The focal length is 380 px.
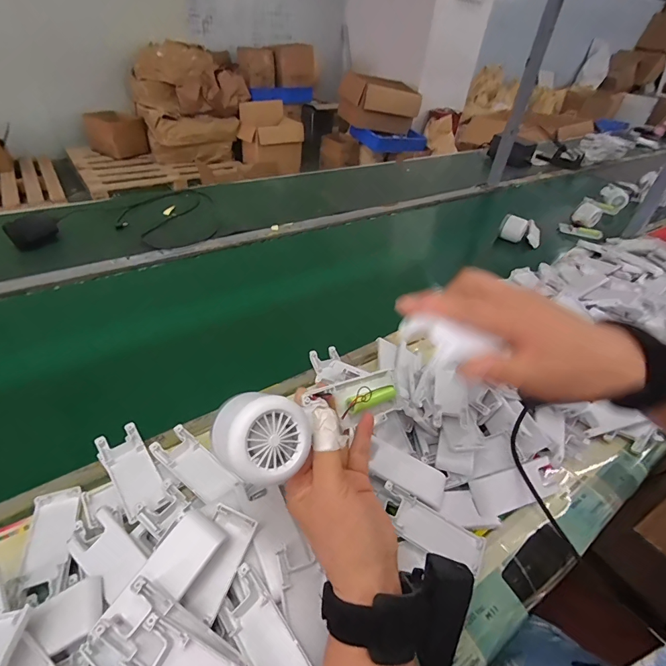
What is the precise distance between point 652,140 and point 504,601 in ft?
8.06

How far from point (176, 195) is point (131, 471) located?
0.80 m

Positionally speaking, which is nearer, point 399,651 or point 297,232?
point 399,651

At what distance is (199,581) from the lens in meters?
0.31

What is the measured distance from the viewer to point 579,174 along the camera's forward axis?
142.1cm

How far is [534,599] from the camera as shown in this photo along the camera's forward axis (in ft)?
1.13

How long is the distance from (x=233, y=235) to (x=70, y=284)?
1.062 ft

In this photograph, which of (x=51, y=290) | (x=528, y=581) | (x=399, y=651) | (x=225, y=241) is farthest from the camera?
(x=225, y=241)

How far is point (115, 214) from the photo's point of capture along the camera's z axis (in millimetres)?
856

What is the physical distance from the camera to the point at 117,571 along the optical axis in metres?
0.31

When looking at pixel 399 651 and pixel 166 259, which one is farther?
pixel 166 259

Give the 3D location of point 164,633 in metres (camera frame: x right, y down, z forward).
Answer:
(-0.116, 0.207, 0.260)

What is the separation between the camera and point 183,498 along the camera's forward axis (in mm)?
360

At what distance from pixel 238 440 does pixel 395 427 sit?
258 millimetres

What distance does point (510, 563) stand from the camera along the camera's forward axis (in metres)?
0.36

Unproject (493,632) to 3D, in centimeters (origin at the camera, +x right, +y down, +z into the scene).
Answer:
(13.7, 25.6, 32.4)

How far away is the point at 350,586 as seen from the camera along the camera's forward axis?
238 millimetres

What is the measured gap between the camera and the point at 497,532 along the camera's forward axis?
0.38 m

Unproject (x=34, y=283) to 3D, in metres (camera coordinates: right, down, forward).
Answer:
(-0.512, -0.085, 0.650)

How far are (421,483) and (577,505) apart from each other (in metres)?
0.18

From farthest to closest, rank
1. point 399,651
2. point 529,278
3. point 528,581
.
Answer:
point 529,278, point 528,581, point 399,651

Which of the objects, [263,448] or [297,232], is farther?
[297,232]

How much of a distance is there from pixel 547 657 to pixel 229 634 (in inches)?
15.49
